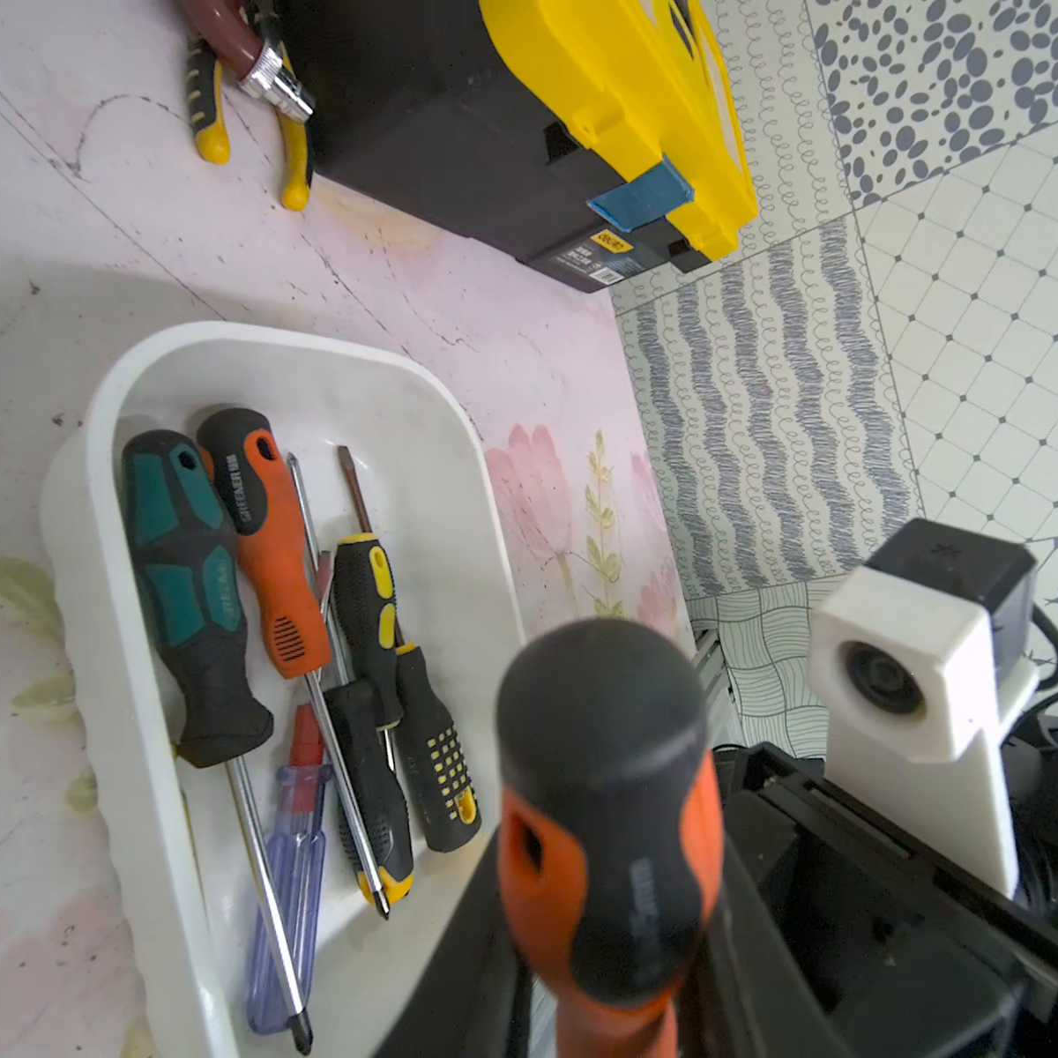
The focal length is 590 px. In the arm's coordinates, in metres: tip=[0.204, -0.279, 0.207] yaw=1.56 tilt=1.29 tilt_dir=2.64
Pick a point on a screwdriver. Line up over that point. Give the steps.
Screwdriver: pixel (182, 541)
Spot straight below the gripper: (178, 870)
Gap right in the picture ≈ -0.017 m
Gap up in the picture ≈ 0.090 m
Picture right, in the arm's axes = (cos(yaw), sin(yaw)) = (cos(1.56), sin(1.56)) = (0.011, 1.000)
Picture up, in the arm's axes = (-sin(yaw), cos(yaw)) = (-1.000, 0.011)
Move = gap right * picture right + gap up * picture up = -0.017 * (0.011, 1.000) + 0.090 * (-1.000, 0.011) = (-0.090, -0.016) m
New position = tip + move = (0.204, -0.279) + (-0.090, -0.016) = (0.114, -0.295) m
Distance to move = sqrt((-0.090)^2 + (-0.016)^2) = 0.091 m
Lined up already (within 0.02 m)? 0.091 >= 0.02, so no
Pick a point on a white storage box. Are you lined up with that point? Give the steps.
White storage box: pixel (335, 394)
Spot straight below the gripper: (178, 870)
Gap right in the picture ≈ 0.018 m
Gap up in the picture ≈ 0.177 m
Picture right, in the arm's axes = (cos(yaw), sin(yaw)) = (cos(1.56), sin(1.56)) = (0.011, 1.000)
Picture up, in the arm's axes = (-sin(yaw), cos(yaw)) = (-1.000, 0.011)
Move = gap right * picture right + gap up * picture up = 0.018 * (0.011, 1.000) + 0.177 * (-1.000, 0.011) = (-0.177, 0.020) m
New position = tip + move = (0.204, -0.279) + (-0.177, 0.020) = (0.027, -0.259) m
Distance to move = sqrt((-0.177)^2 + 0.020^2) = 0.178 m
Lined up (within 0.02 m)? 0.178 >= 0.02, so no
